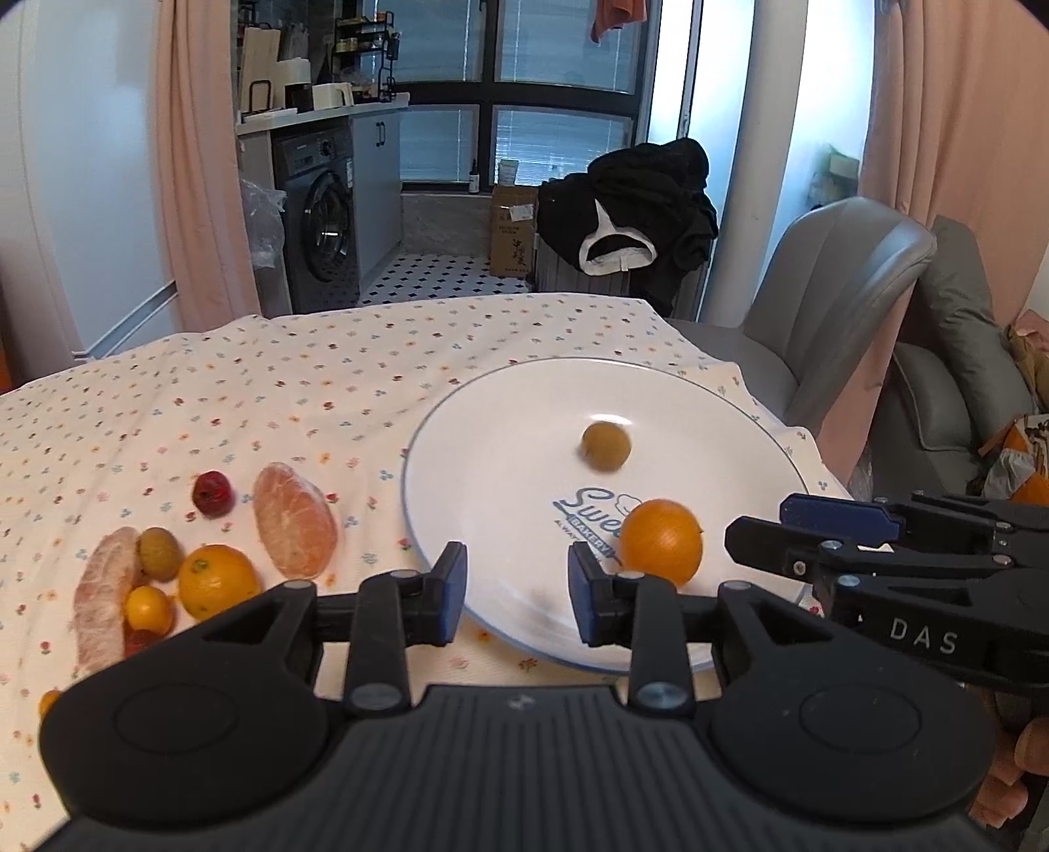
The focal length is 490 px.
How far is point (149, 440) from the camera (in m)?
0.264
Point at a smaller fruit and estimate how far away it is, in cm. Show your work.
Pixel: (605, 445)
Opposite edges: (583, 434), (627, 459)
Size in pixels = √((627 - 583)² + (459 - 434)²) = 51 px
True size ≈ 2.8 cm
Depth = focal length × true size / size in pixels = 490 × 2.8 / 51 = 26.9 cm
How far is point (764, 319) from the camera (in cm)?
107.0
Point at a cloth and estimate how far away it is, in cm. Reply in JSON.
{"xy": [263, 407], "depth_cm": 30.2}
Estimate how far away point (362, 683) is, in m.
0.062
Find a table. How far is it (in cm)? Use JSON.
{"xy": [328, 381], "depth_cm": 33.8}
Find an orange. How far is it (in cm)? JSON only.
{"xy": [661, 541], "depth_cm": 19.8}
